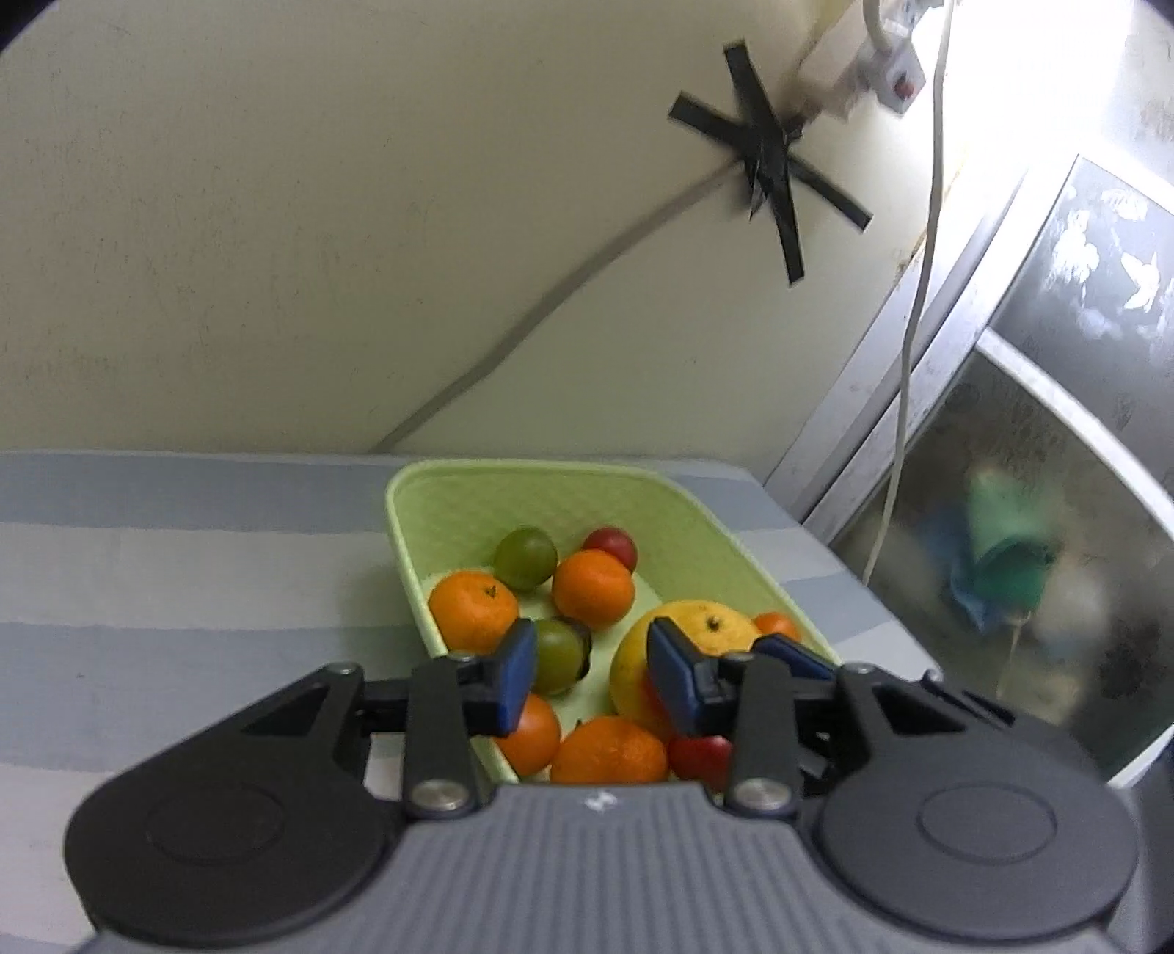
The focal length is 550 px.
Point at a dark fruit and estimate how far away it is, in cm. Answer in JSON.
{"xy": [613, 541], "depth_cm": 27.5}
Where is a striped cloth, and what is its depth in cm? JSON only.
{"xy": [169, 588], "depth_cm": 16.8}
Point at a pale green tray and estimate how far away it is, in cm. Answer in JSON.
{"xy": [450, 511], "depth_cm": 23.8}
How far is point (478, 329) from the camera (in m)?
0.296
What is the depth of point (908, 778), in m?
0.056
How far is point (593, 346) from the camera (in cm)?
34.8
